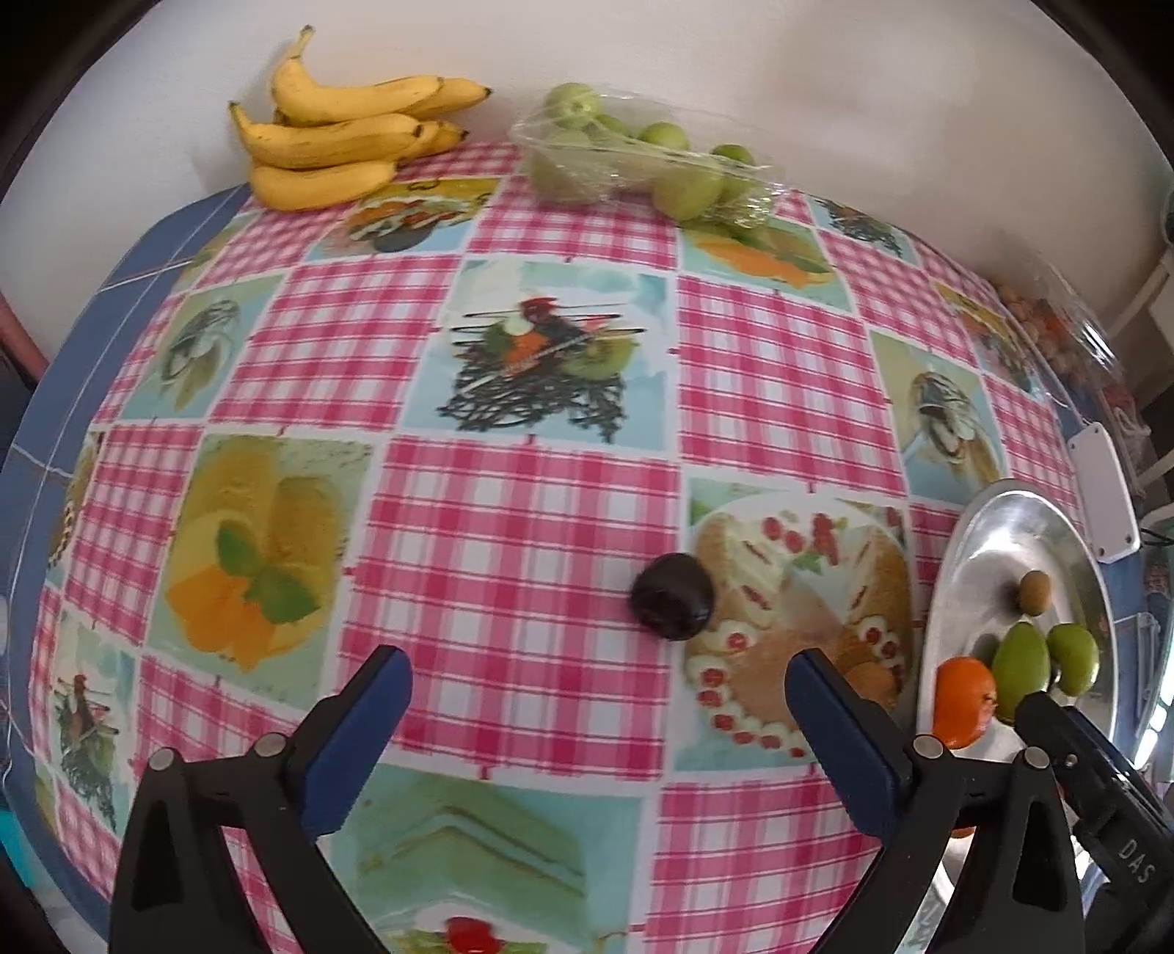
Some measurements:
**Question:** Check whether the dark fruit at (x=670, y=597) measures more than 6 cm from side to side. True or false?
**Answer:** False.

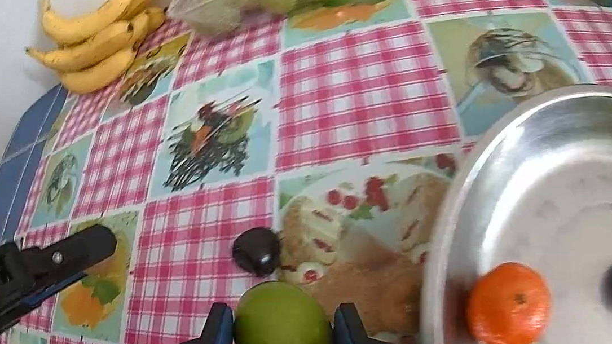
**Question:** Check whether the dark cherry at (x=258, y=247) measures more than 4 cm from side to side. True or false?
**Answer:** False.

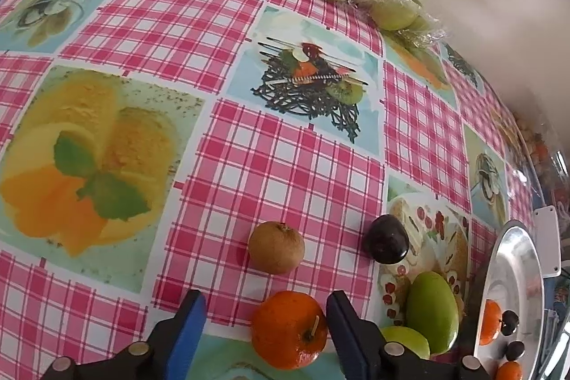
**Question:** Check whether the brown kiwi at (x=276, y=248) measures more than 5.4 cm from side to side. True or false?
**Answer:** False.

